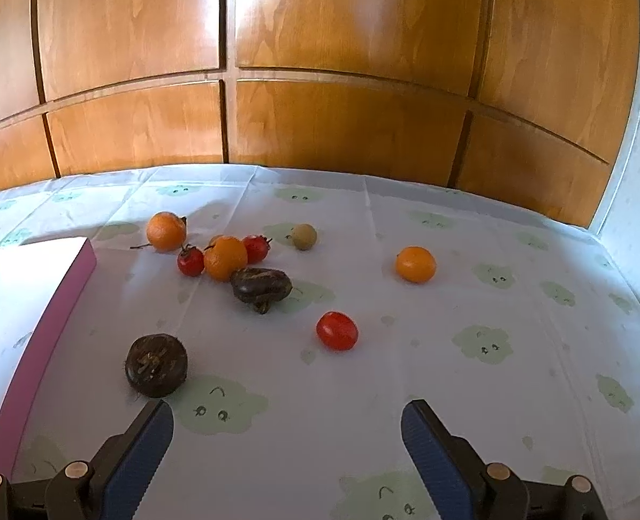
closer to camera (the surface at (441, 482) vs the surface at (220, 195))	The surface at (441, 482)
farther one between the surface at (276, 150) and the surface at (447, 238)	The surface at (276, 150)
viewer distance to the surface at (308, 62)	16.9 in
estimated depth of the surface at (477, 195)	21.1 in
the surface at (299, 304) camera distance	10.7 in
